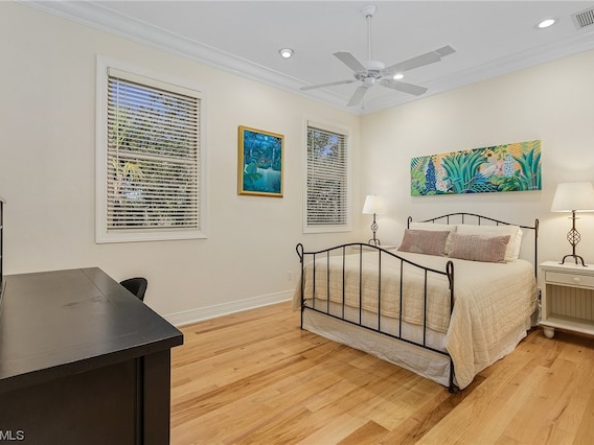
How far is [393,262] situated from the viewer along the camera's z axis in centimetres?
299

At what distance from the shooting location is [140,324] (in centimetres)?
92

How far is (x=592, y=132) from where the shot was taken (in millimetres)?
3154

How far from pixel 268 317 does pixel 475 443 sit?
2288mm

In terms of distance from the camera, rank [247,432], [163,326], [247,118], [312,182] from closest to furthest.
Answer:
[163,326], [247,432], [247,118], [312,182]

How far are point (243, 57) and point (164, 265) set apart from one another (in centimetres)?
240

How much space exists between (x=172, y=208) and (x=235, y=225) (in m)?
0.76

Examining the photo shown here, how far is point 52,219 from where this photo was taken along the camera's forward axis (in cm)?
256

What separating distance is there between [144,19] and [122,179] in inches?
56.8

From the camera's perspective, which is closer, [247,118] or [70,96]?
[70,96]

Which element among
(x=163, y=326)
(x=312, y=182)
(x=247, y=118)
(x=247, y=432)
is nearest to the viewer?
(x=163, y=326)

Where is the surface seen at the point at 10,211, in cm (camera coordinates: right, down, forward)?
(-218, -8, 238)

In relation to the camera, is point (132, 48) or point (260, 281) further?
point (260, 281)

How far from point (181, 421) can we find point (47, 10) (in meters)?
3.23

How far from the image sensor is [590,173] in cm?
315

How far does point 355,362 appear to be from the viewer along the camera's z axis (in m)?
2.48

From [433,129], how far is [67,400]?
15.2 ft

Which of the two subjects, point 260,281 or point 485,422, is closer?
point 485,422

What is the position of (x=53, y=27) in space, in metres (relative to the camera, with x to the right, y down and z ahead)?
(-1.99, -1.60, 2.57)

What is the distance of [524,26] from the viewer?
301cm

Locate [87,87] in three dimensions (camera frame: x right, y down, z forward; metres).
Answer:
(-1.81, -1.17, 2.72)

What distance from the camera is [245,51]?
340 cm

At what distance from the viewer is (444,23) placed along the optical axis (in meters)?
2.94
